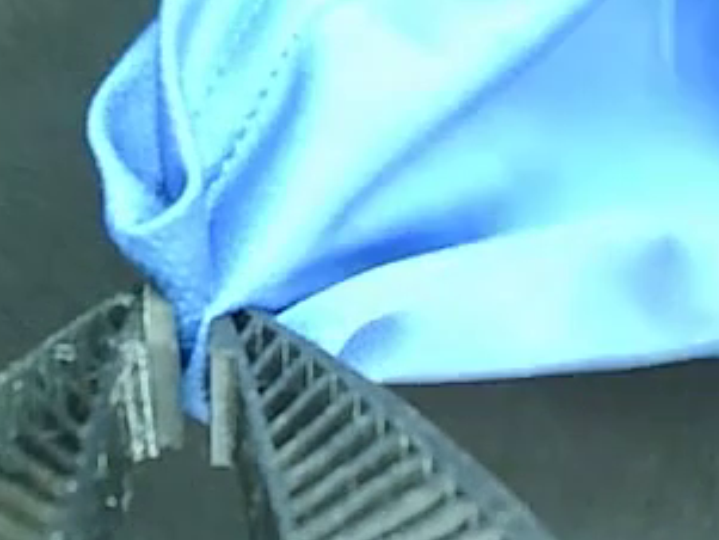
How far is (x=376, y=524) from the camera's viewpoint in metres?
0.096

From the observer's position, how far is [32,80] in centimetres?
23.0

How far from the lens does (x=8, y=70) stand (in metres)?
0.229

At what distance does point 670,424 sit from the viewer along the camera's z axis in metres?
0.262

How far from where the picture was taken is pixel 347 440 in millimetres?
107

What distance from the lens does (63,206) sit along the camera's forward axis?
0.239 meters

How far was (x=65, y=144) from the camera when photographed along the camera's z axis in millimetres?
235

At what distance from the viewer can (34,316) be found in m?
0.245

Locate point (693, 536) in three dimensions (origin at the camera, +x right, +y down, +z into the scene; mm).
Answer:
(78, 62, 271)

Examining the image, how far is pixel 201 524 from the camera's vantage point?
0.865ft
